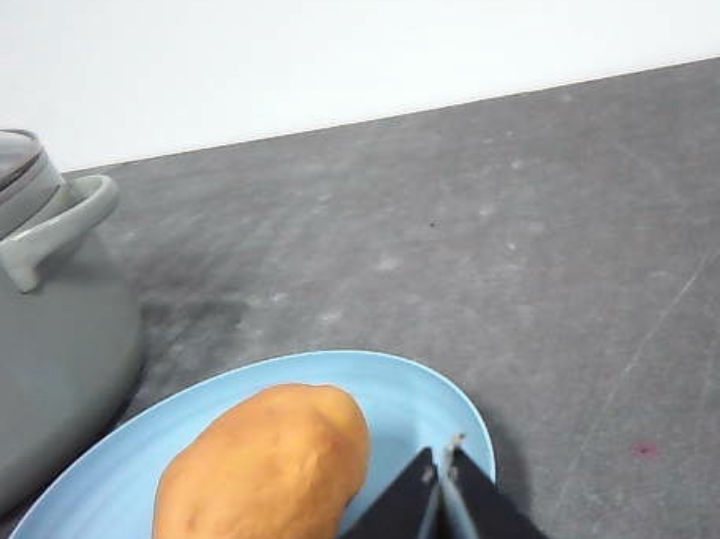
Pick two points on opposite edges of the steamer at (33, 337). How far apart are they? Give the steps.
Physical size ≈ 17.9 cm
Opposite edges: (33, 135), (33, 493)
Size in the image = 493 - 135 = 358 px
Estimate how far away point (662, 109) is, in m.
0.59
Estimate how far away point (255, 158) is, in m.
0.74
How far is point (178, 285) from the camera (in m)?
0.52
